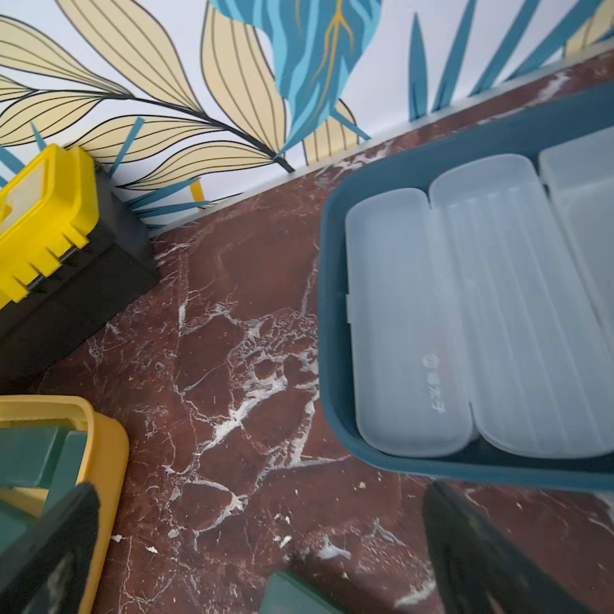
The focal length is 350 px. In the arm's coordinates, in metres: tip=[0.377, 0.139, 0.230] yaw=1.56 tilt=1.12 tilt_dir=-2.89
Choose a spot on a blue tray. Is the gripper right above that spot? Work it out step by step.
Blue tray: pixel (571, 116)
Going straight down, the gripper lands at: (396, 535)
Offset right in the picture ≈ 0.191 m
Offset up in the picture ≈ 0.246 m
Picture right, in the arm's axes = (cos(yaw), sin(yaw)) = (cos(1.56), sin(1.56)) = (0.011, 1.000)
Picture up, in the arm's axes = (-sin(yaw), cos(yaw)) = (-1.000, 0.011)
Move = offset right × picture right + offset up × picture up = 0.191 × (0.011, 1.000) + 0.246 × (-1.000, 0.011) = (-0.244, 0.194) m
Target = tip + move = (0.377, 0.139) + (-0.244, 0.194) = (0.133, 0.333) m
Length of the move = √((-0.244)² + 0.194²) = 0.312 m
Lined up (within 0.02 m)? 0.312 ≥ 0.02, so no
